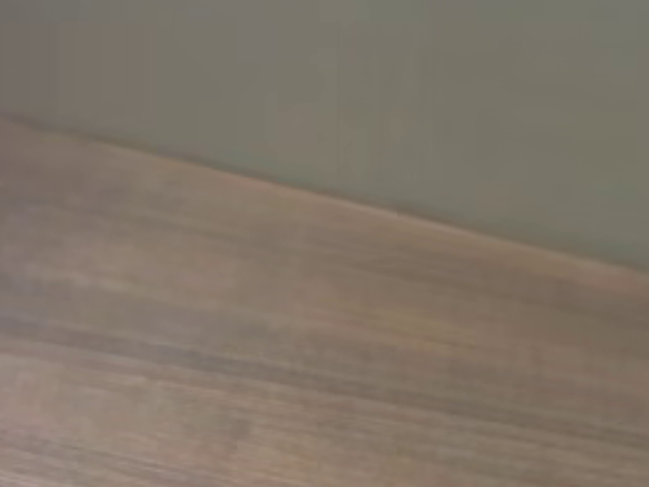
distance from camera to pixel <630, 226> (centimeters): 60.1
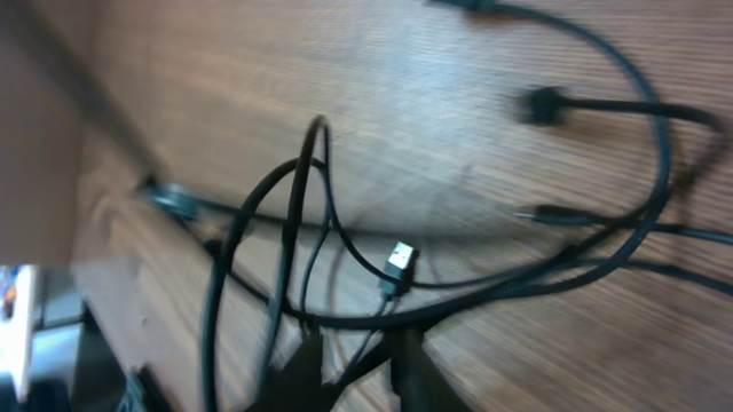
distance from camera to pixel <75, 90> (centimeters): 63.2
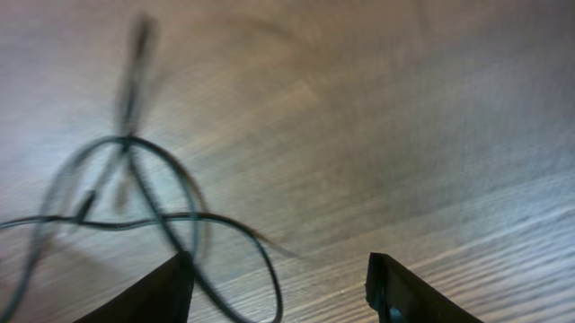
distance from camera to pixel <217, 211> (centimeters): 19.0
